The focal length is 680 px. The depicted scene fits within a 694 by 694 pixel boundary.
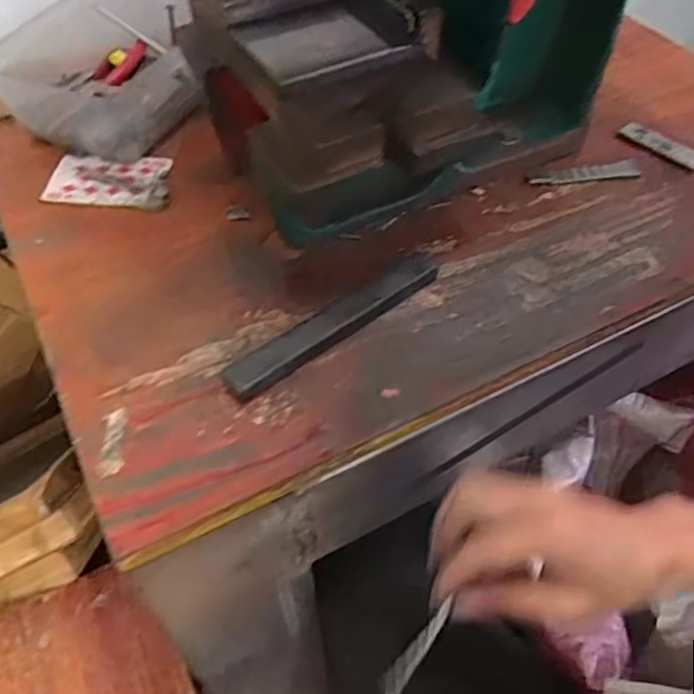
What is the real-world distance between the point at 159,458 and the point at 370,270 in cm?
18.9

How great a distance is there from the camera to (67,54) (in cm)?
61.8

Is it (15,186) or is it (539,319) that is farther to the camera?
(15,186)

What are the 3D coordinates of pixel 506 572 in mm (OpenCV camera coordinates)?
(77, 110, 333)

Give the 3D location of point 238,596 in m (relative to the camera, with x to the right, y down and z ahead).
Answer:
(-0.068, 0.156, 0.426)

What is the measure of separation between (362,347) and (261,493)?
10.6 cm

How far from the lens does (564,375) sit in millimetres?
431

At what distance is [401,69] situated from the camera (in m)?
0.401

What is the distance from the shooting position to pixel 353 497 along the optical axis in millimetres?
405

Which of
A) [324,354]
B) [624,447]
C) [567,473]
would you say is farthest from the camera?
[624,447]

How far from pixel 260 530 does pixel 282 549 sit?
0.036 m

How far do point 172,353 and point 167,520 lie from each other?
0.355ft

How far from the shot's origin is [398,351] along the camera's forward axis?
40.3 centimetres

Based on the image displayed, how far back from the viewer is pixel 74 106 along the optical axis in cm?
50.0

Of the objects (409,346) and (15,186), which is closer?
(409,346)

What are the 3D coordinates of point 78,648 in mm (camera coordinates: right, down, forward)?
(-202, 228, 516)

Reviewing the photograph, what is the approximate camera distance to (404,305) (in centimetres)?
42.5

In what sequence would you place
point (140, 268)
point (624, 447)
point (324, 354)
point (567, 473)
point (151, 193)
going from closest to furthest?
point (324, 354), point (140, 268), point (151, 193), point (567, 473), point (624, 447)

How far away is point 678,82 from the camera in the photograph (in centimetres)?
58.6

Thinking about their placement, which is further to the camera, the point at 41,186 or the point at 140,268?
the point at 41,186

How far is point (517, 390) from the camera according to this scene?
414mm

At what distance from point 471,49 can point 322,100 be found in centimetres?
10.9

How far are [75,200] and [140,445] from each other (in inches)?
9.09
